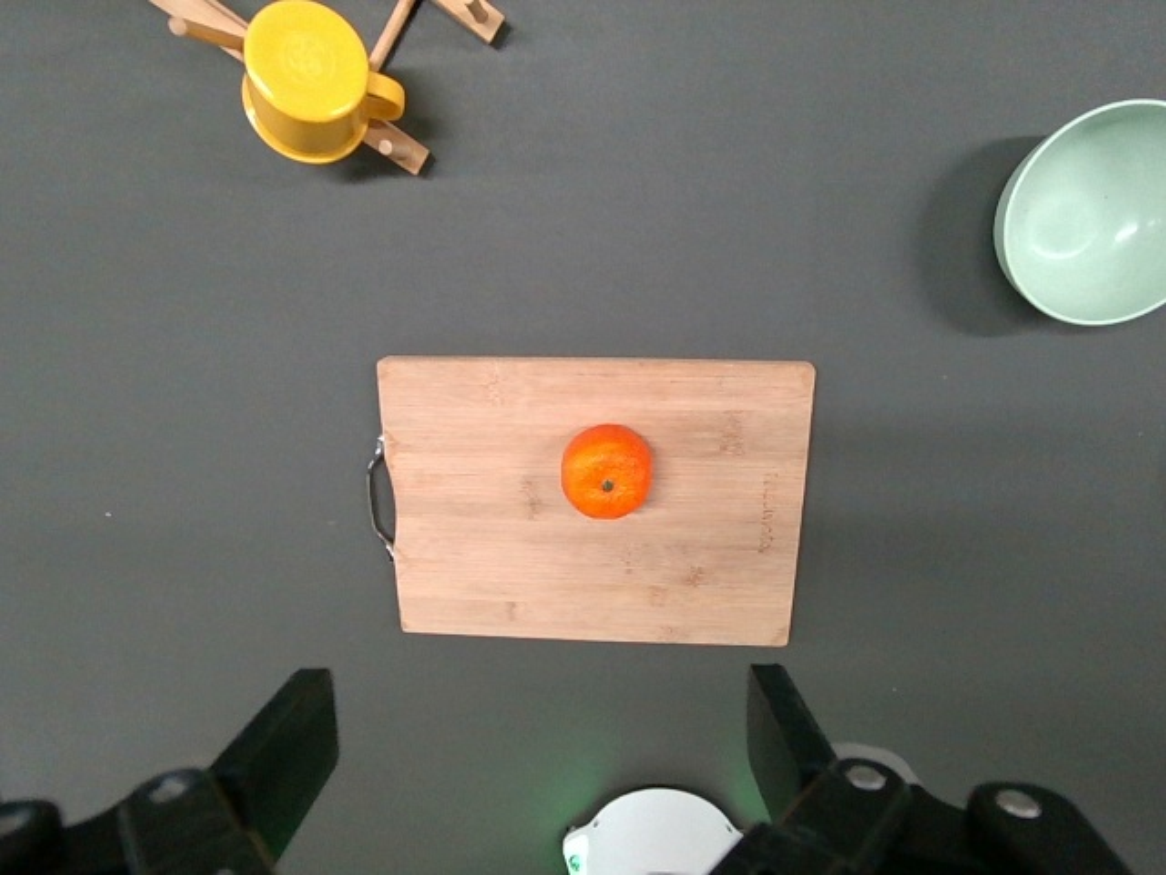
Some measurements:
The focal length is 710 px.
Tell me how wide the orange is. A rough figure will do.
It measures about 63mm.
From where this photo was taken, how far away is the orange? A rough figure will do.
Its depth is about 494mm.
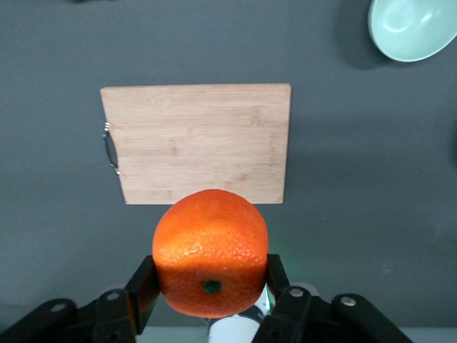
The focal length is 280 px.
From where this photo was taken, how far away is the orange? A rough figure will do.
Its depth is about 133mm.
